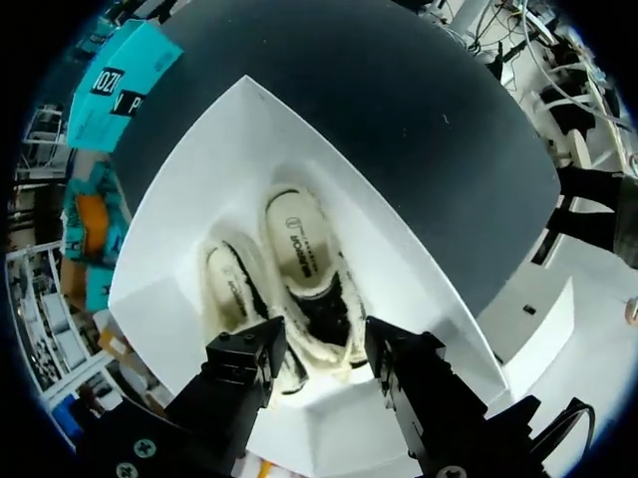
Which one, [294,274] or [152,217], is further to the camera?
[294,274]

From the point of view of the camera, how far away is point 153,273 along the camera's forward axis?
8.19 inches

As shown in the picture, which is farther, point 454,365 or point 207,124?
point 454,365

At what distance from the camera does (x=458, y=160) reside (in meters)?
0.23

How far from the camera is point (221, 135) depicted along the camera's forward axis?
5.63 inches

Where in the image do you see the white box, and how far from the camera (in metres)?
[199,179], 0.168 metres

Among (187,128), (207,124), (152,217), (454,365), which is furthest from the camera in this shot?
(187,128)

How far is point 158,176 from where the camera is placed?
11.6 cm

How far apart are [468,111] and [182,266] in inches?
19.48

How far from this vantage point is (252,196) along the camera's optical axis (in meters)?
0.25

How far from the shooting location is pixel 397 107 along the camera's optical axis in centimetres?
22.4

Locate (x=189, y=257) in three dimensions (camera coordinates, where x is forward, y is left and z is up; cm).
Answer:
(26.6, 20.1, -1.8)

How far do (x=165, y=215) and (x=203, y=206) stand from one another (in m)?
0.06

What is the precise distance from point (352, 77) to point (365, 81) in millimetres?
19

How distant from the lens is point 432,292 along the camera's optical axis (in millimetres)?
250

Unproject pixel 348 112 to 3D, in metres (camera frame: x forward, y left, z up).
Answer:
(0.231, -0.029, 0.171)

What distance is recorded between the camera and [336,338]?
193mm

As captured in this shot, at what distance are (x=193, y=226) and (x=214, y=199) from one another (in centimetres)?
4.5
